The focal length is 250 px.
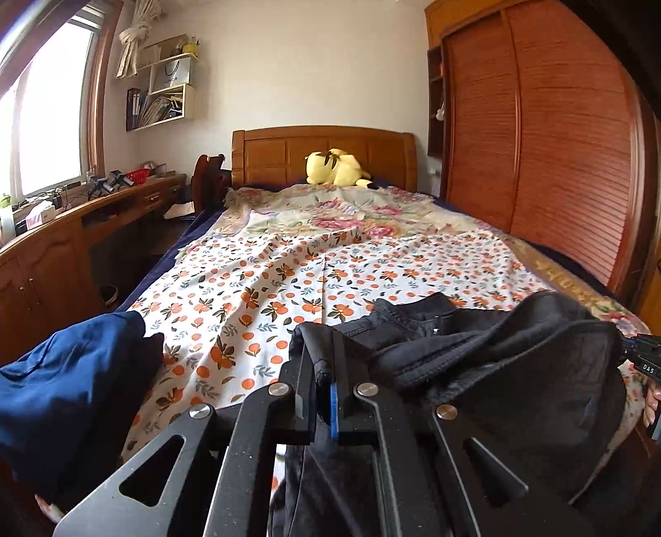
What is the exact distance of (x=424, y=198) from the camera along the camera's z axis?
1575 mm

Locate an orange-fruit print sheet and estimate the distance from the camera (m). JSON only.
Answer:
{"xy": [269, 289], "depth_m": 0.566}

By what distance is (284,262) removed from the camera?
657 mm

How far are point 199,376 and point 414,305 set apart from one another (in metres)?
0.402

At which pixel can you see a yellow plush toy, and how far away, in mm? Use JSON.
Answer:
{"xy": [335, 167], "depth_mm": 1592}

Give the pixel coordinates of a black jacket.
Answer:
(475, 343)

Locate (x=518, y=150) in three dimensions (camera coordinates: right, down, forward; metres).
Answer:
(0.964, -0.638, 0.869)

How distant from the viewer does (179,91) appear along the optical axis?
4.124ft

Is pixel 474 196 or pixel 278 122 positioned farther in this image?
pixel 278 122

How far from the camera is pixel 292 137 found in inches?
65.82

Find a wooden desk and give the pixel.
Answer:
(83,223)

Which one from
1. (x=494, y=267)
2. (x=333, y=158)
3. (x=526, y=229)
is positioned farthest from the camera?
(x=333, y=158)

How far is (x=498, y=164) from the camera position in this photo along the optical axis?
1.055 metres

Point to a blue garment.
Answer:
(70, 384)

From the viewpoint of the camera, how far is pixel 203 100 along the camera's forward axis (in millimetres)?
1470

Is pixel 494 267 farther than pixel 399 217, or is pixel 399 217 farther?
pixel 399 217

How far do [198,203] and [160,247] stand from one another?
29.5 cm

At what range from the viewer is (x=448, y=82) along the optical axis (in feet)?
4.078

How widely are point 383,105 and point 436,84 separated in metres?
0.522

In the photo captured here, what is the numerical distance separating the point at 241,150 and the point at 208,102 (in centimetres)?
53.6

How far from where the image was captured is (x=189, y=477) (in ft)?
0.132

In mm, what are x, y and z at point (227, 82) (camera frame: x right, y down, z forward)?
(-752, -1520, 1434)

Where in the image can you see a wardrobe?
(558, 145)
